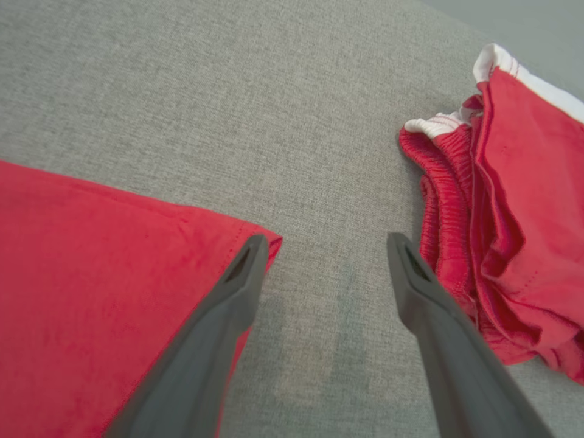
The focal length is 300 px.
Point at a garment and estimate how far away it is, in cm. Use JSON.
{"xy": [527, 183], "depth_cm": 13.2}
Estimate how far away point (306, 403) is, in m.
0.14
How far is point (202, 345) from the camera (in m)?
0.07
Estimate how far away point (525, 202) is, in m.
0.13
